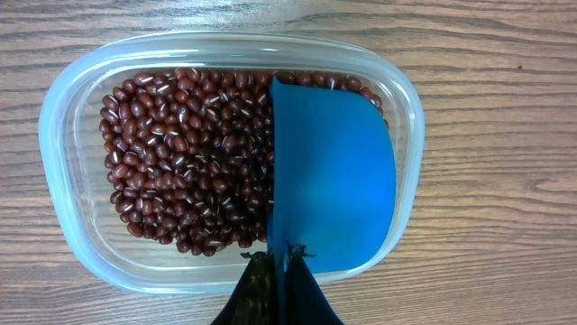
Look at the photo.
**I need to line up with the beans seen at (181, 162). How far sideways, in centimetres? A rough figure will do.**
5 centimetres left

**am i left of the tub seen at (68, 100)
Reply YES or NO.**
NO

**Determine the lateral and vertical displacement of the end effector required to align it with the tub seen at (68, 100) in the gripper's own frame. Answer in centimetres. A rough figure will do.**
8 centimetres left / 5 centimetres up

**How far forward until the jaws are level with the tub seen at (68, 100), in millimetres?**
33 millimetres

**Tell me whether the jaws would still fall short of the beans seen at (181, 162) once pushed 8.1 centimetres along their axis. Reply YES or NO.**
NO

